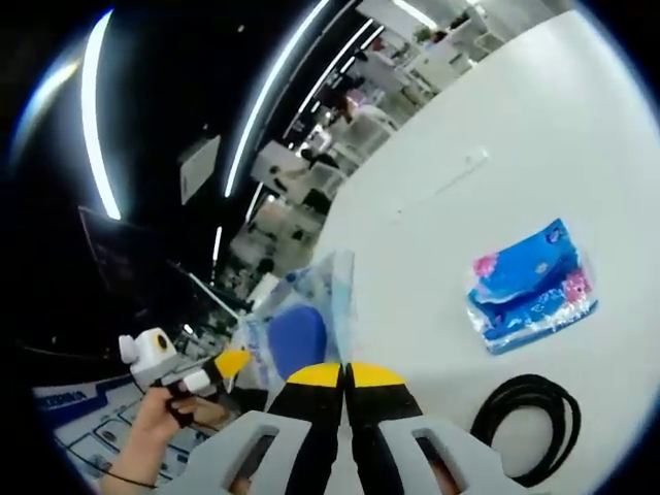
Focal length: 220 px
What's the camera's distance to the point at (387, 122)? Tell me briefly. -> The point at (387, 122) lies at roughly 206.7 centimeters from the camera.
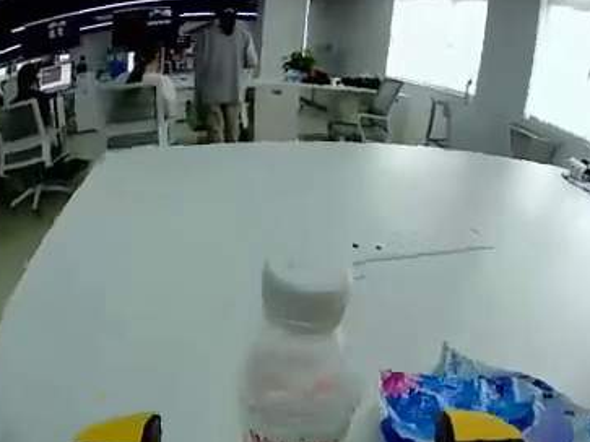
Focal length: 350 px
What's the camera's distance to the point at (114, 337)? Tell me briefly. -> The point at (114, 337) lies at roughly 29.4 centimeters from the camera.
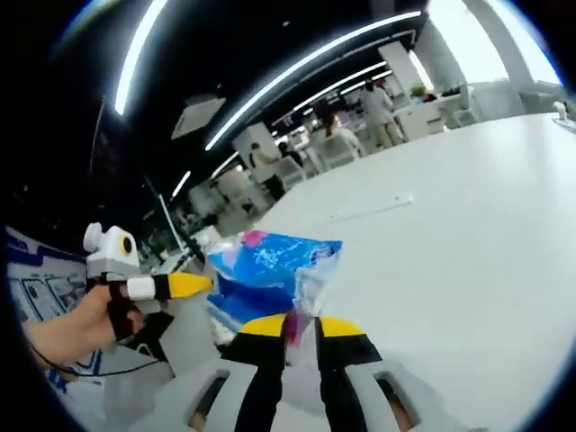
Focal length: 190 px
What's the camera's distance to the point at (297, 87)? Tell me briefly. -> The point at (297, 87) lies at roughly 437.3 centimeters from the camera.
